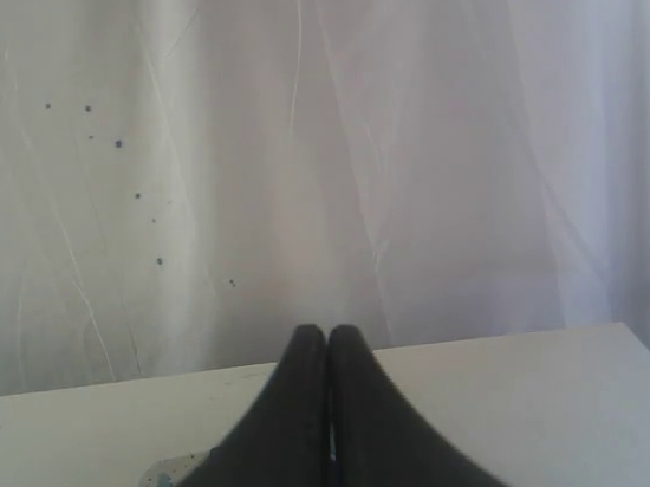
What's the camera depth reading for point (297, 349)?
~10.6 cm.
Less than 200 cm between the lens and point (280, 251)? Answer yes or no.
Yes.
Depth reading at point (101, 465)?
~68.0 cm.
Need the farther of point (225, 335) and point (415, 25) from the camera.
Point (225, 335).
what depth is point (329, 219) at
~84.0 cm.
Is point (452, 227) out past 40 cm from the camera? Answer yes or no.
Yes.
